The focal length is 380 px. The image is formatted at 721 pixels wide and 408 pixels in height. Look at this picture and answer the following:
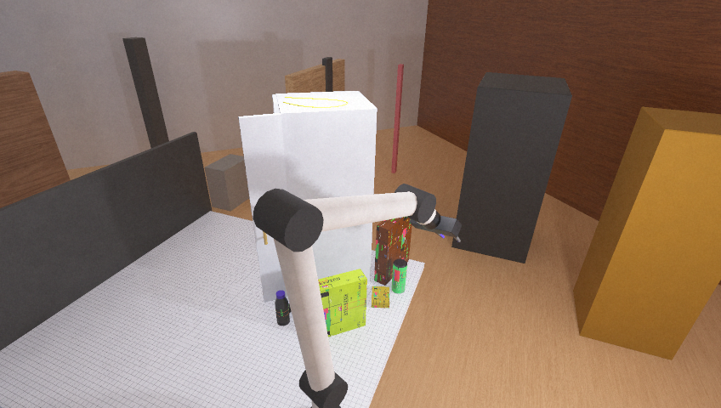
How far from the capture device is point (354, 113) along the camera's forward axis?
1183mm

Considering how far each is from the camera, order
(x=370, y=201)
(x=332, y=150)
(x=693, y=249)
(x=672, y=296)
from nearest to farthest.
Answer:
(x=370, y=201)
(x=332, y=150)
(x=693, y=249)
(x=672, y=296)

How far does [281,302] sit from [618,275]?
5.547ft

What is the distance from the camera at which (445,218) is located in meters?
1.079

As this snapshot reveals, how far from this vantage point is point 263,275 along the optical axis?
1361 mm

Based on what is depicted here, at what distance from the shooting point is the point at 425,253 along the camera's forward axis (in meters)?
2.820

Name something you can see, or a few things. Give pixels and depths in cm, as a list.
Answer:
- bottle (281,308): 128.4 cm
- can (399,275): 142.8 cm
- box (391,246): 145.3 cm

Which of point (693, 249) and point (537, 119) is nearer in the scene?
point (693, 249)

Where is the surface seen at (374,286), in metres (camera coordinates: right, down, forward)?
(0.054, 0.319, 1.469)

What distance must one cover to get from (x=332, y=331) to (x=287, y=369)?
0.184 metres

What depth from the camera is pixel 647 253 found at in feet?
5.982

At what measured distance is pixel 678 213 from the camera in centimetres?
169.8

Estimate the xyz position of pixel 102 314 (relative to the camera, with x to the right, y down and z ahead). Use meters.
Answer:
(-0.914, 0.393, 1.353)

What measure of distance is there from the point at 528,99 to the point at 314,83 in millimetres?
1443

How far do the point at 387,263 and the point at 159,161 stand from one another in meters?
1.067

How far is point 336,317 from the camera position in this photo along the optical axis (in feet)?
4.114

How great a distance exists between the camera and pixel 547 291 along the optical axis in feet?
8.126

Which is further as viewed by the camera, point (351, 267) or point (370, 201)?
point (351, 267)
